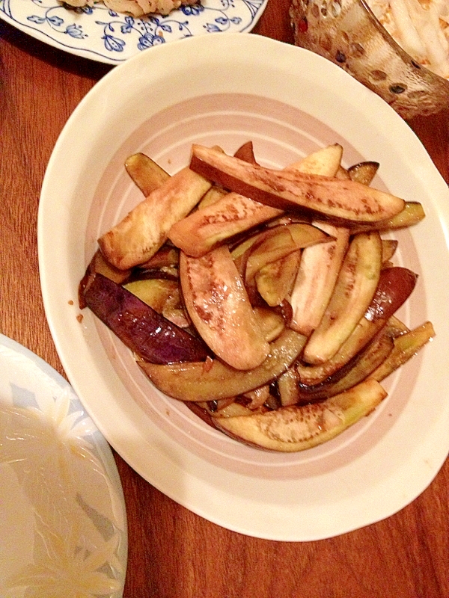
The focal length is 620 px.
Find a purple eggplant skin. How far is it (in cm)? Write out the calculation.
Position in the image: (141, 324)
Opposite edges: (85, 288), (203, 359)
Apparent size = √((203 - 85)² + (359 - 288)²) = 138 px
True size ≈ 6.9 cm
Depth = focal length × true size / apparent size = 620 × 6.9 / 138 = 31.0 cm
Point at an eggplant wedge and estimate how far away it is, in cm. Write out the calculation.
Position in the image: (296, 189)
Opposite edges: (190, 164), (399, 211)
Apparent size = √((399 - 190)² + (211 - 164)²) = 214 px
True size ≈ 11.2 cm
Depth = focal length × true size / apparent size = 620 × 11.2 / 214 = 32.4 cm
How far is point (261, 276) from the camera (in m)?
0.32
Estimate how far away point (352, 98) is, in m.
0.35
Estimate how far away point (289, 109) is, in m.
0.36
